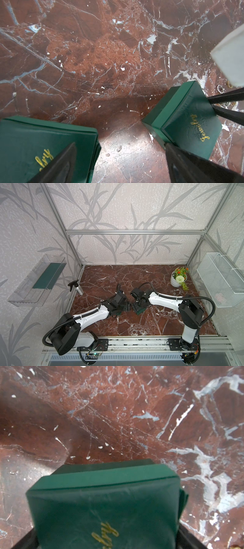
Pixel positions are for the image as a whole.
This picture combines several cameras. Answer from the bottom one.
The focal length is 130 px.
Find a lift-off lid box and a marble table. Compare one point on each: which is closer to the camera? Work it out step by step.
Lift-off lid box: at (103, 506), depth ≈ 7.0 cm
Marble table: at (127, 404), depth ≈ 11.0 cm
Depths: 7.0 < 11.0
Closer: lift-off lid box
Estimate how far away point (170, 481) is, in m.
0.070
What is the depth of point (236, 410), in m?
0.108
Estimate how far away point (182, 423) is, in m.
0.112
